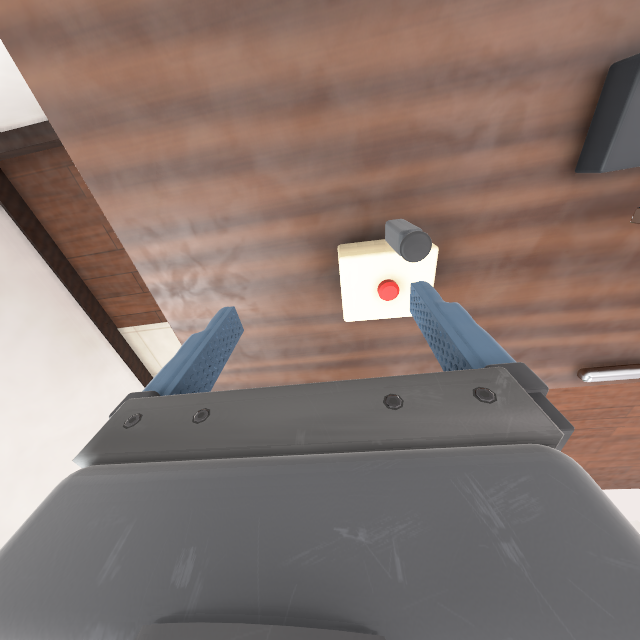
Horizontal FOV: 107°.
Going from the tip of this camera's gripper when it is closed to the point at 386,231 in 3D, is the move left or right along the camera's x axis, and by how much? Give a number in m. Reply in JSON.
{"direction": "right", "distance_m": 0.055}

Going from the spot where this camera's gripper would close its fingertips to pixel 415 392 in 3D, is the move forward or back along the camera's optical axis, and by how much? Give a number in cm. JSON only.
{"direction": "back", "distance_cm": 9.4}

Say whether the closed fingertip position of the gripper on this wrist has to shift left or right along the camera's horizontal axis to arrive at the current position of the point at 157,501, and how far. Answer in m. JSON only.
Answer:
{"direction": "left", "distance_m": 0.032}

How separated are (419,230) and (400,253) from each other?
2.1 cm

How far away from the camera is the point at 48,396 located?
3.613 feet

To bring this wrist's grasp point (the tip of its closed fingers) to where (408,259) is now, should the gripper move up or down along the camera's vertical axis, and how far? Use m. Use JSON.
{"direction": "up", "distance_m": 0.032}

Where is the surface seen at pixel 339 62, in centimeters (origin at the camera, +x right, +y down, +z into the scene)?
(1.7, -22.4, 20.6)

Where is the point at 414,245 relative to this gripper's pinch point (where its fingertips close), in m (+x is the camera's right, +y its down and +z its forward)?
(0.059, -0.040, -0.003)

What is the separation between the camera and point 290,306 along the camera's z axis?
336 millimetres

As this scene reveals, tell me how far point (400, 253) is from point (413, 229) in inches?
0.79

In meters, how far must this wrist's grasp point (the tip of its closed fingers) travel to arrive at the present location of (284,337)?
0.22

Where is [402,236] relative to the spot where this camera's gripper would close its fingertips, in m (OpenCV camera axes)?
(0.055, -0.049, 0.007)

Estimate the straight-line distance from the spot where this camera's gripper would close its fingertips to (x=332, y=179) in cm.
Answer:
17.4

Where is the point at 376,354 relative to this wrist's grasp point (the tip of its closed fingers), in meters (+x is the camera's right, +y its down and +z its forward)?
(0.089, 0.063, 0.223)

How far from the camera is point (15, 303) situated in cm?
102.8

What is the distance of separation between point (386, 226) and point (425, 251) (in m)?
0.06

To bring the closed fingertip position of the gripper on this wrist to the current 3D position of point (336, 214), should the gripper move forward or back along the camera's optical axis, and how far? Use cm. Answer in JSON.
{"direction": "forward", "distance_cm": 11.7}

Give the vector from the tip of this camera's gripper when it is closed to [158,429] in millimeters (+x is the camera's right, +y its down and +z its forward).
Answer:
(-43, 36, -91)

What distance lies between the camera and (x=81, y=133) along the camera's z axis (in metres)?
0.24

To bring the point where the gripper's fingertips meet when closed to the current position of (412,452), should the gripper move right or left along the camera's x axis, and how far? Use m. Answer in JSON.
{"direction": "right", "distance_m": 0.018}
